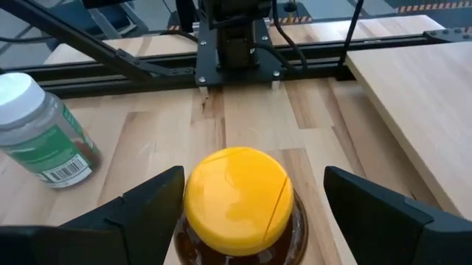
Prompt: Alignment to the yellow cap at column 237, row 198, two components please: lateral and vertical. I need it in centimetres. Return JSON. Count right and down as positive.
Response: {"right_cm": -0.9, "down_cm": 0.2}

Prompt: Where along the depth axis is the yellow cap at column 237, row 198, counting from the camera? I need it in centimetres. Return JSON.
Response: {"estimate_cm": 9.5}

